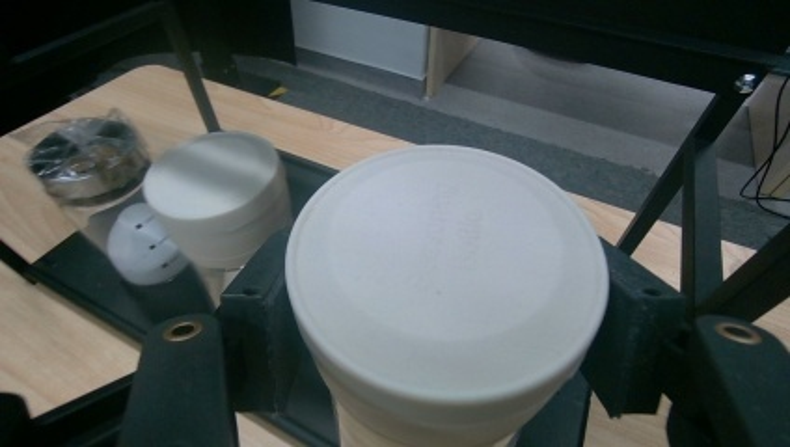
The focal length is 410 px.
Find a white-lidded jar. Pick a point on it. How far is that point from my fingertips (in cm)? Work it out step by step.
Where the fingertips would meet: at (426, 247), depth ≈ 11.2 cm
White-lidded jar: at (444, 280), depth ≈ 7.2 cm
Forward = object depth - fingertip depth = 7.2 - 11.2 = -4.0 cm
Right of the fingertips ≈ 0.0 cm
Down from the fingertips ≈ 0.3 cm
Total distance = sqrt(forward^2 + right^2 + down^2) = sqrt((-4.0)^2 + 0.0^2 + 0.3^2) = 4.0 cm
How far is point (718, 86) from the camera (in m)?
0.186
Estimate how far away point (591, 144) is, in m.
1.507
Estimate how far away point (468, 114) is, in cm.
162.9
